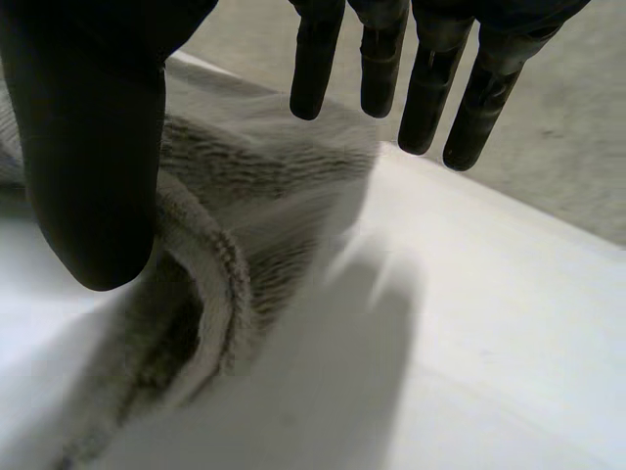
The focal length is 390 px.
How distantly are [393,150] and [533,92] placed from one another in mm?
223

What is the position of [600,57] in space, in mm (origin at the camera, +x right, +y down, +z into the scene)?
(408, -245, 536)

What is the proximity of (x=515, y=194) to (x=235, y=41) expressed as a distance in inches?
22.06

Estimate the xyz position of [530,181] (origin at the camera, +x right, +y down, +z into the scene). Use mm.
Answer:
(355, -80, 614)

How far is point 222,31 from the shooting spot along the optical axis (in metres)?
0.708

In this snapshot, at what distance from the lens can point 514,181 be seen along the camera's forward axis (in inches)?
24.45

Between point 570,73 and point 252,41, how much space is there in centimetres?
51.4

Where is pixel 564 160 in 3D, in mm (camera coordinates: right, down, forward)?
(394, -110, 589)

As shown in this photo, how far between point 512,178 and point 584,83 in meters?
0.161

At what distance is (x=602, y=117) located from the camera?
1.826ft

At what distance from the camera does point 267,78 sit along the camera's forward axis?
0.706 meters

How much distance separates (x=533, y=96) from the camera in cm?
57.7

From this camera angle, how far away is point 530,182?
2.016 feet

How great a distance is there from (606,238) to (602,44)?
288 millimetres

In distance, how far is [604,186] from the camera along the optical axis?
58.3cm

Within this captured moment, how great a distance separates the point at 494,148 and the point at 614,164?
0.169 metres

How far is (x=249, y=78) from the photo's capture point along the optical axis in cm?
71.8

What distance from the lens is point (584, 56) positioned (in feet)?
1.776
